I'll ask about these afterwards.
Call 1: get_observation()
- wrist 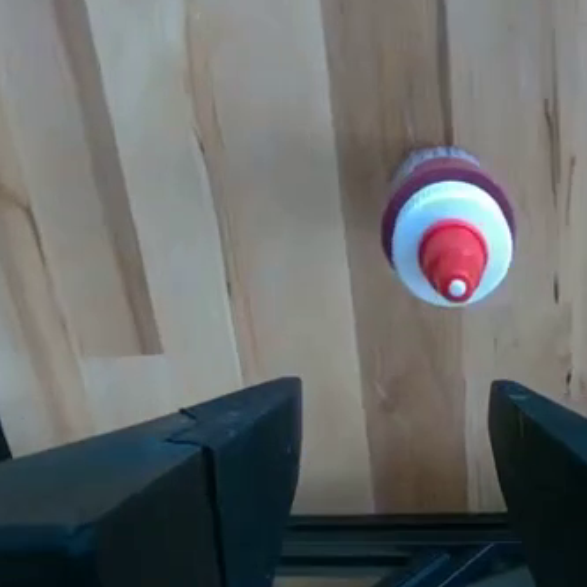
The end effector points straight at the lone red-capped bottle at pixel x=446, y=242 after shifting 11 millimetres right and 25 millimetres up.
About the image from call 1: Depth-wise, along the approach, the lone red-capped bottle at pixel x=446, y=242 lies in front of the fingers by 27 millimetres.
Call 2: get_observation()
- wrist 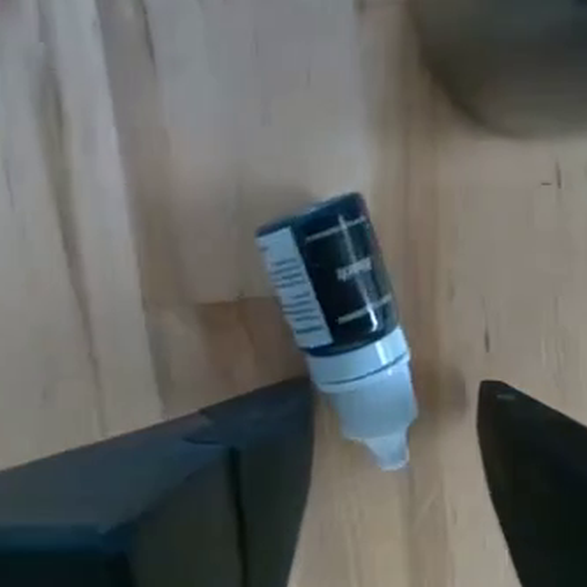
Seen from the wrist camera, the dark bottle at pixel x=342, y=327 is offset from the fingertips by 11 millimetres left.
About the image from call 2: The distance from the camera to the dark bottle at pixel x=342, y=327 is 93 millimetres.
